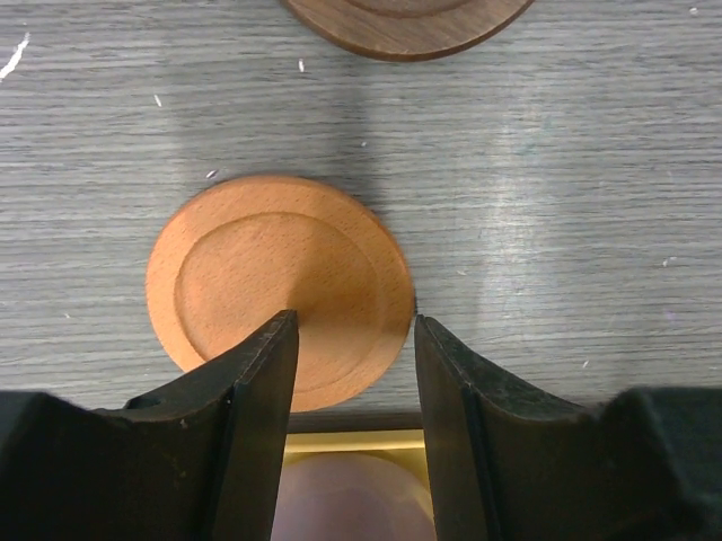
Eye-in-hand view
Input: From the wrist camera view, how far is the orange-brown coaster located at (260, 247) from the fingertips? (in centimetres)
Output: 4.0 centimetres
